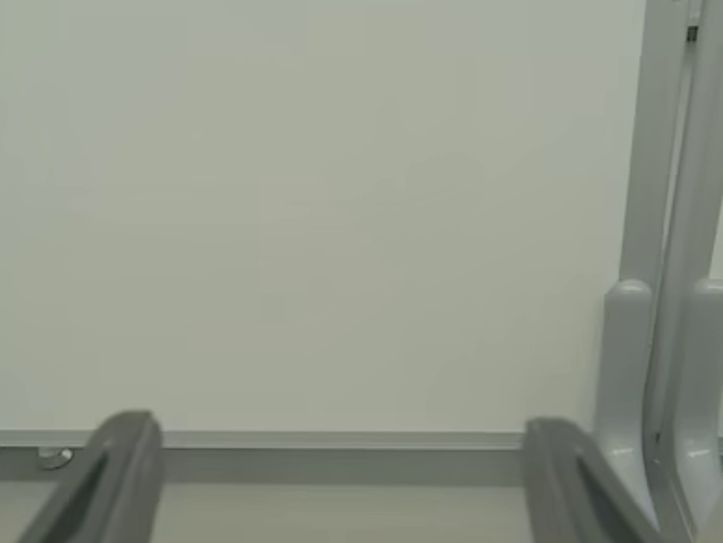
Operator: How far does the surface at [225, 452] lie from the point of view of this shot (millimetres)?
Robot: approx. 969 millimetres
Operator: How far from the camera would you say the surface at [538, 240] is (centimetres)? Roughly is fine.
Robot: approx. 78 centimetres
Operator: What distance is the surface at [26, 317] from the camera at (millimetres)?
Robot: approx. 841 millimetres
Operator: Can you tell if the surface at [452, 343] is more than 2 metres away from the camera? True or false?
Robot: false
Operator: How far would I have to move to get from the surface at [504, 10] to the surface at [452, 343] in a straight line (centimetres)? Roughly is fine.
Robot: approx. 28 centimetres
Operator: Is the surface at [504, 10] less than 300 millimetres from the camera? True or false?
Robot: false
